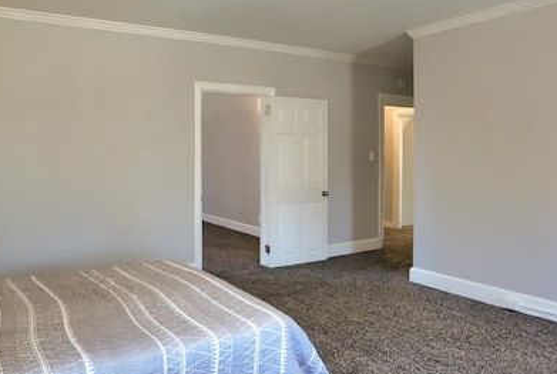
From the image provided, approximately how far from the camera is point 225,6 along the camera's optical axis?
3.56m

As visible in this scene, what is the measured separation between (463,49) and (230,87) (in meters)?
2.18

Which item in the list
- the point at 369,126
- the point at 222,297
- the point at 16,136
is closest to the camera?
the point at 222,297

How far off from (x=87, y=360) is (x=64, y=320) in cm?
40

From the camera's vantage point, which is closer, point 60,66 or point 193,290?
point 193,290

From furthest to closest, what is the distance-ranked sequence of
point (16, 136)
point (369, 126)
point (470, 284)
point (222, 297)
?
1. point (369, 126)
2. point (470, 284)
3. point (16, 136)
4. point (222, 297)

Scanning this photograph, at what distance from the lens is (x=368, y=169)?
592cm

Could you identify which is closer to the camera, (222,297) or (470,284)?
(222,297)

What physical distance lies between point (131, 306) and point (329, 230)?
379 cm

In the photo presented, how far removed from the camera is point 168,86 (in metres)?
4.24

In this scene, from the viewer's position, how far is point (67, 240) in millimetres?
3729

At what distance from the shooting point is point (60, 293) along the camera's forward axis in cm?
219

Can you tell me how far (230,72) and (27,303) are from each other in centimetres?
322

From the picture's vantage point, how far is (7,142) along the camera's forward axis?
3426 millimetres

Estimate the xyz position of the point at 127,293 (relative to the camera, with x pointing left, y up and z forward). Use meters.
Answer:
(0.77, -0.54, 2.21)

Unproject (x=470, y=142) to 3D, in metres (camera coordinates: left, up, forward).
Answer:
(-1.67, 0.40, 4.23)

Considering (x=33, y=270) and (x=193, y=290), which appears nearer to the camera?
(x=193, y=290)

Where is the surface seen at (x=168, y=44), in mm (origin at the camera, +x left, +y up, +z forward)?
(1068, 1372, 4216)

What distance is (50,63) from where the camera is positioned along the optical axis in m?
3.59

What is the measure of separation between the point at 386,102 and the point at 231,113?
8.96ft

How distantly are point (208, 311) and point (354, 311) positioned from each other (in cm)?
204

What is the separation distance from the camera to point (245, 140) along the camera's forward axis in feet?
24.2

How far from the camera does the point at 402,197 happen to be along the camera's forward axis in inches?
319
